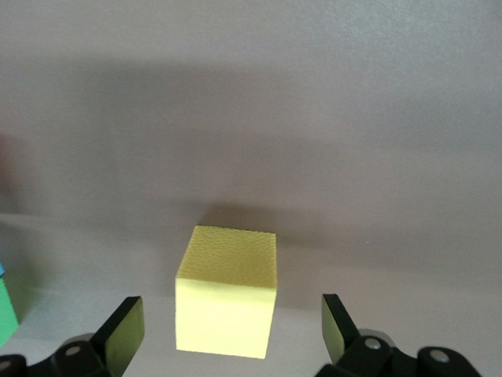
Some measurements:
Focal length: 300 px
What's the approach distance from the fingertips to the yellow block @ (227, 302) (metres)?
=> 0.012 metres
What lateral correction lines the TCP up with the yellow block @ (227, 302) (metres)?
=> 0.004 metres to the left
